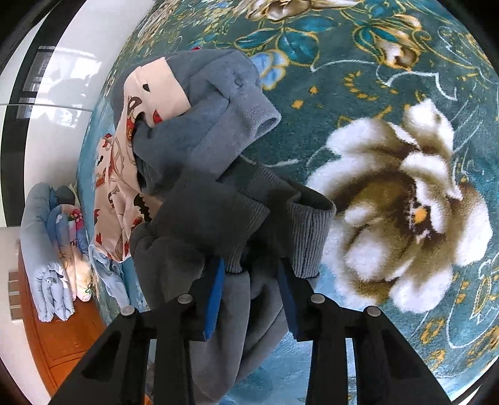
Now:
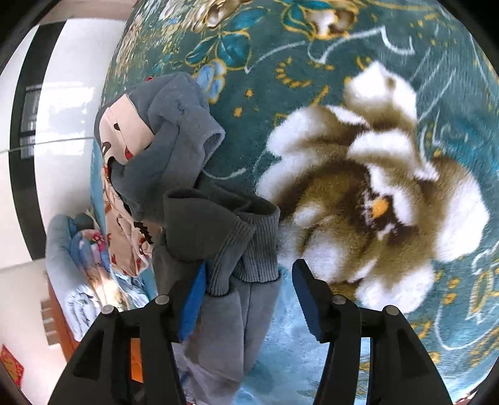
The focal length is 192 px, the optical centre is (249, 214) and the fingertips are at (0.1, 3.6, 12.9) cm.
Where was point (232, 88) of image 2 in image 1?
[293, 81]
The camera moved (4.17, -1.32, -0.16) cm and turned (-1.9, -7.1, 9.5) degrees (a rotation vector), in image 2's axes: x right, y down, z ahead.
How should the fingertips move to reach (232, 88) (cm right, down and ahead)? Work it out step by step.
Match in image 1: (293, 81)
Lens distortion: too large to triangulate
Depth by eye ≈ 14.3 cm
Right of the camera ≈ -1.5 cm
Down from the camera ≈ -11.1 cm
Offset = (right, down, depth) - fingertips = (-1.5, -11.1, 14.3) - (0.1, 3.6, 12.9) = (-1.6, -14.7, 1.4) cm
Would closing now pinch that exact spot? no
